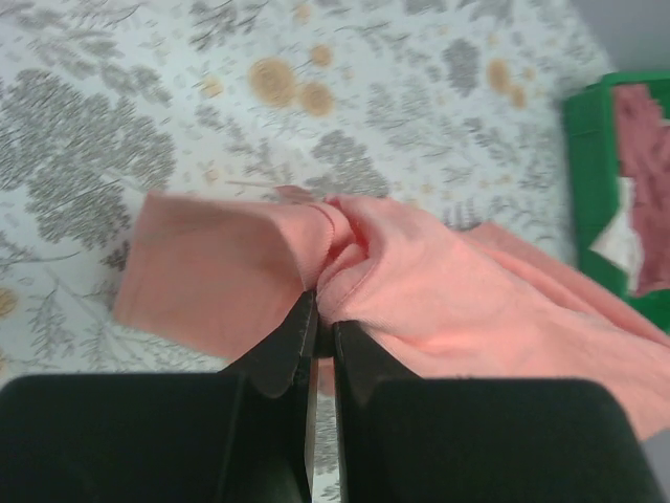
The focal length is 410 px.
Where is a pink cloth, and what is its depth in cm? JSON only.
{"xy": [643, 135], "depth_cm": 51.0}
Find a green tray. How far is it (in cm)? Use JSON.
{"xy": [589, 125], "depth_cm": 50.7}
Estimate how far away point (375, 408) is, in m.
0.042
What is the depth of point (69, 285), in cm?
26.9
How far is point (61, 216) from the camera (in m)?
0.265
